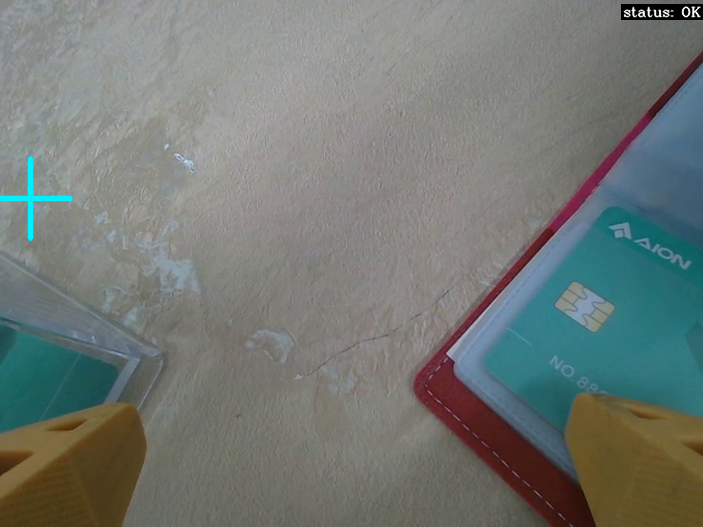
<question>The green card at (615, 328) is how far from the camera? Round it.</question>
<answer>~0.10 m</answer>
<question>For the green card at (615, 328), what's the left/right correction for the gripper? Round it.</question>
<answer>right: 0.06 m</answer>
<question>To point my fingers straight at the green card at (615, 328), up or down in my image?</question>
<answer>up</answer>
